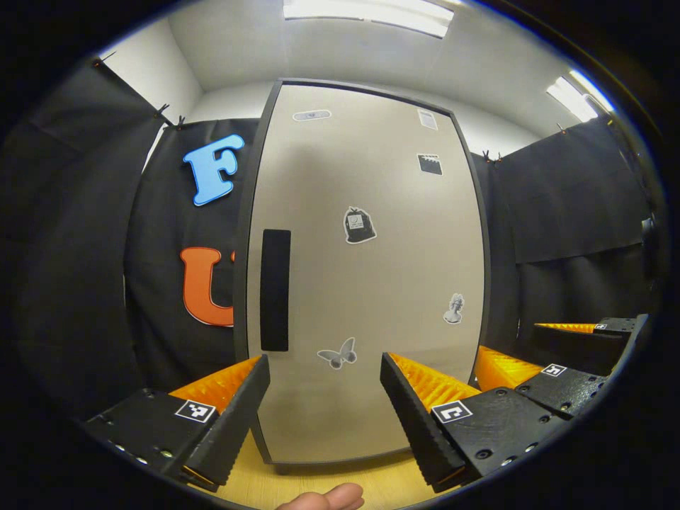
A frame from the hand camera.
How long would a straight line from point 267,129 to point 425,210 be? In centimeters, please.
They're about 25.0 centimeters apart.

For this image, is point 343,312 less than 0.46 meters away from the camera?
yes

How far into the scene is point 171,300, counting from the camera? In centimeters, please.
Looks like 57.2 centimeters.

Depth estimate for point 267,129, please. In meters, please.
Somewhere near 0.256 meters.

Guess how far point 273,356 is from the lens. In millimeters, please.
About 220 millimeters from the camera.

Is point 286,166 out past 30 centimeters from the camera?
no

